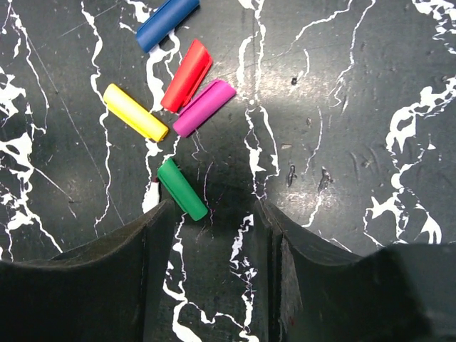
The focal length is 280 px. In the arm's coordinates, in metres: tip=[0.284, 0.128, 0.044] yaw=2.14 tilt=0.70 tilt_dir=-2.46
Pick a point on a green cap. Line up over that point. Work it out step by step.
Green cap: at (169, 176)
Going straight down, the gripper lands at: (219, 190)
Offset right in the image ≈ -0.029 m
Offset up in the image ≈ 0.010 m
Image right, in the arm's axes = (cos(yaw), sin(yaw)) = (cos(2.14), sin(2.14)) = (-0.539, 0.842)
Image up, in the arm's axes = (-sin(yaw), cos(yaw)) = (-0.842, -0.539)
Move = offset right × image right + offset up × image up = -0.029 × (-0.539, 0.842) + 0.010 × (-0.842, -0.539) = (0.007, -0.030) m
Target = tip + move = (0.284, 0.128) + (0.007, -0.030) = (0.291, 0.098) m
Length of the move = √(0.007² + (-0.030)²) = 0.031 m
Lined up before the move (within 0.02 m)? 0.031 ≥ 0.02, so no
